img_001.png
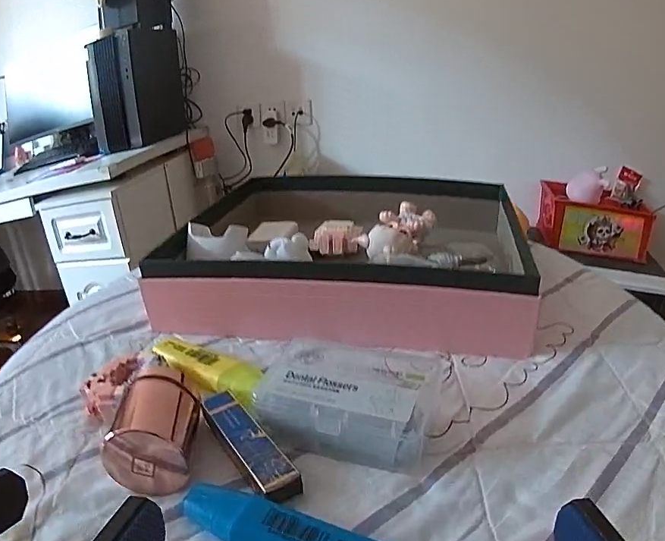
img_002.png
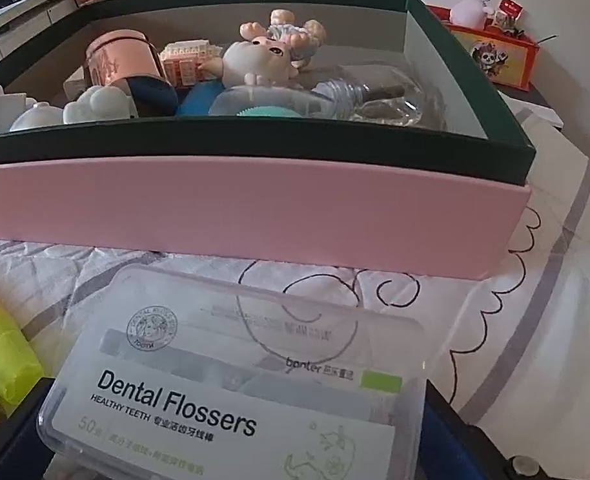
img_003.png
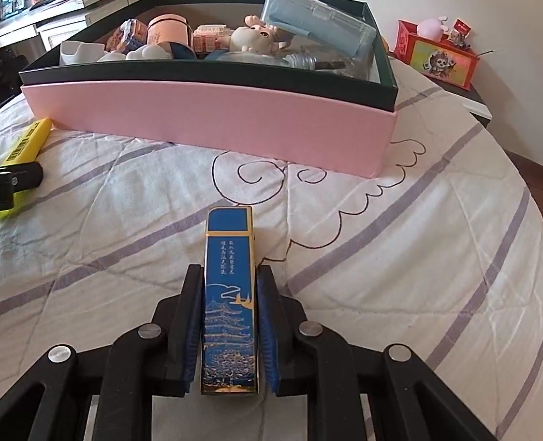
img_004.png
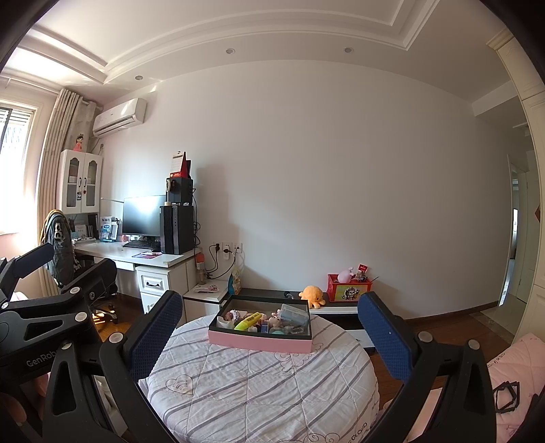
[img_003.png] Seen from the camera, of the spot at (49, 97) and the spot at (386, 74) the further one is the spot at (49, 97).
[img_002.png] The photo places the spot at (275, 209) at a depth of 5 in.
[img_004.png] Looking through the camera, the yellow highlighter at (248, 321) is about 22 in away.
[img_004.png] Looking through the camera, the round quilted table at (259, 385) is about 15 in away.
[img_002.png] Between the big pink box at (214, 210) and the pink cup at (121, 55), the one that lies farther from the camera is the pink cup.
